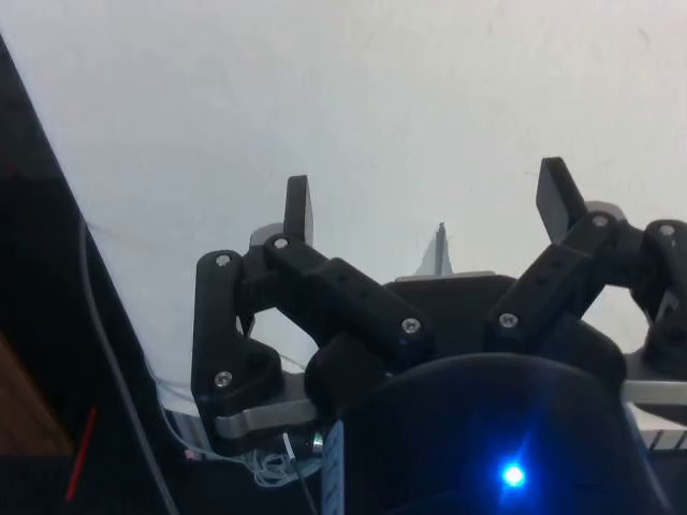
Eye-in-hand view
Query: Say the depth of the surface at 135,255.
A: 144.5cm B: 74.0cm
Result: B: 74.0cm
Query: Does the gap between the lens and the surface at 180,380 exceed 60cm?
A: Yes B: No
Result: A: Yes
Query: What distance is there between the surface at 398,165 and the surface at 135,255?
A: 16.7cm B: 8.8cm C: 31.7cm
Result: C: 31.7cm
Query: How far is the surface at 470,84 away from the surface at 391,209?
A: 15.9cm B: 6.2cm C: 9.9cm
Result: A: 15.9cm
